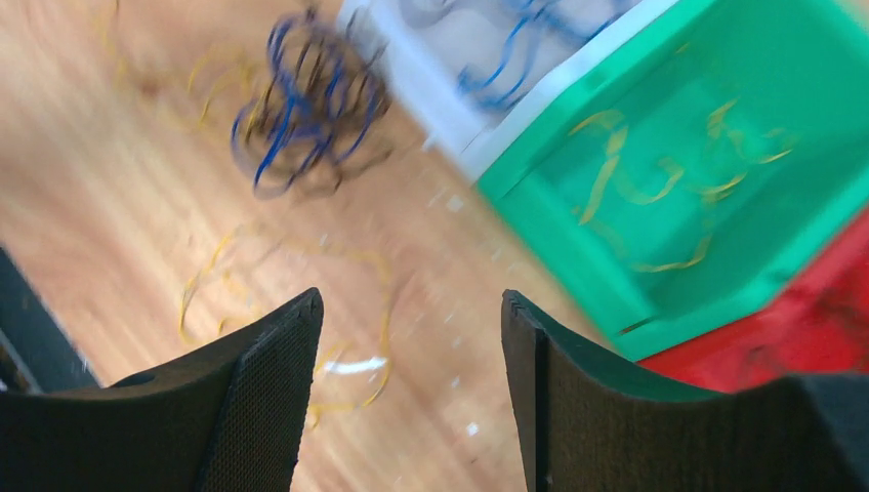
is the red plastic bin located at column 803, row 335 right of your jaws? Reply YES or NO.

YES

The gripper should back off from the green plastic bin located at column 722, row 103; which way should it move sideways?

left

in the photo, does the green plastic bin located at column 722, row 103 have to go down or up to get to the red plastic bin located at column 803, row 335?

down

